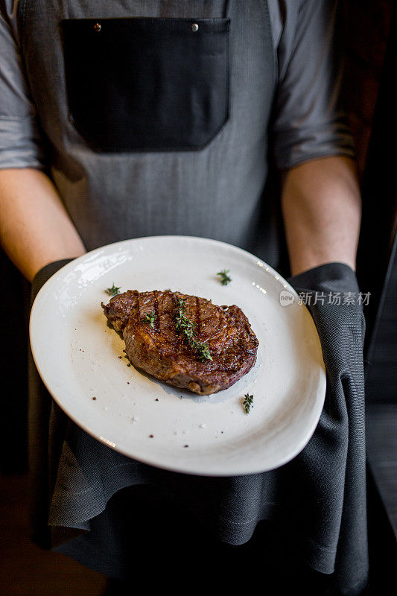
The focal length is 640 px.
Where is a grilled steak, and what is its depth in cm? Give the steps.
Location: (174, 345)
Edges: (101, 305), (253, 364)
Apparent span = √((253 − 101)² + (364 − 305)²) = 163 px
Physical span ≈ 15.5 cm
Distance from the camera = focal length × physical span ÷ apparent span = 640 × 15.5 ÷ 163 = 60.9 cm
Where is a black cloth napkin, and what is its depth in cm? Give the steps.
Location: (220, 508)
Edges: (36, 523), (363, 439)
Apparent span = √((363 − 36)² + (523 − 439)²) = 338 px
Physical span ≈ 32.8 cm
Distance from the camera = focal length × physical span ÷ apparent span = 640 × 32.8 ÷ 338 = 62.1 cm
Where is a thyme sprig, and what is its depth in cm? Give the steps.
Location: (190, 331)
Edges: (176, 301), (205, 359)
Apparent span = √((205 − 176)² + (359 − 301)²) = 65 px
Physical span ≈ 6.2 cm
Distance from the camera = focal length × physical span ÷ apparent span = 640 × 6.2 ÷ 65 = 61.0 cm
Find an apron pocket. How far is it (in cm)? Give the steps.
Location: (147, 81)
Edges: (66, 78), (227, 84)
Apparent span = √((227 − 66)² + (84 − 78)²) = 161 px
Physical span ≈ 17.8 cm
Distance from the camera = focal length × physical span ÷ apparent span = 640 × 17.8 ÷ 161 = 70.8 cm
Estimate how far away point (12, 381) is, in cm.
92.0
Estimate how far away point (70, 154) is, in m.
0.74
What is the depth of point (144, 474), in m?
0.61
